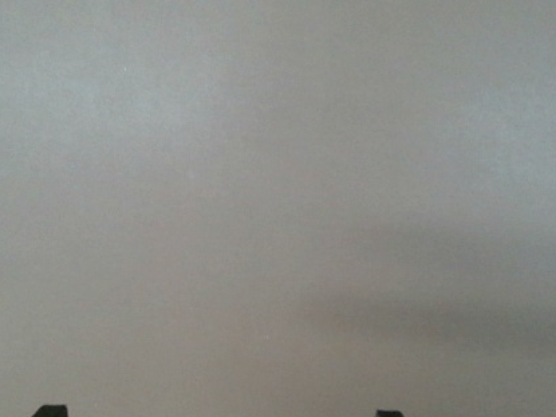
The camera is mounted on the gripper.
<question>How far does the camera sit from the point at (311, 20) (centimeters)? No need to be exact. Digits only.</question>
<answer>58</answer>
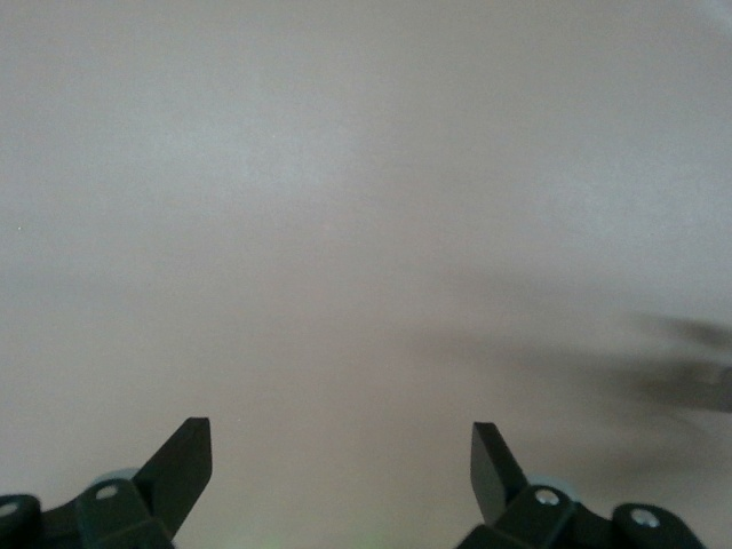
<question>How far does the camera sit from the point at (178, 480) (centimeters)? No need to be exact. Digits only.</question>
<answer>13</answer>
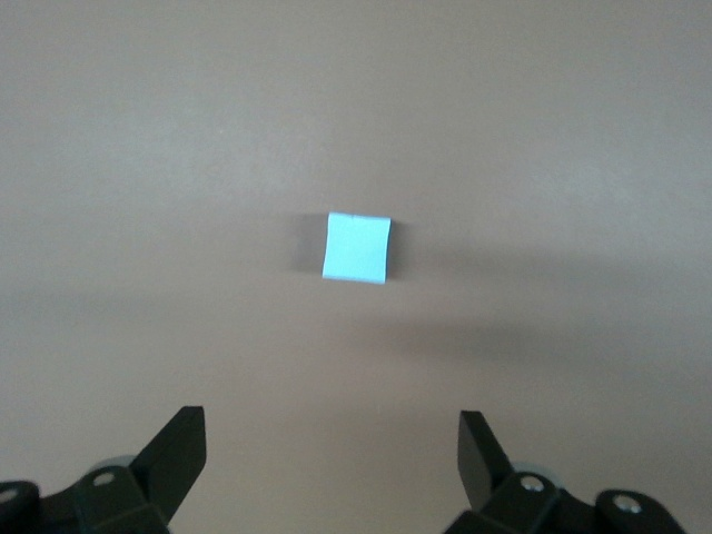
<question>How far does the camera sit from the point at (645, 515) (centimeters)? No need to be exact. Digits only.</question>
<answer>9</answer>
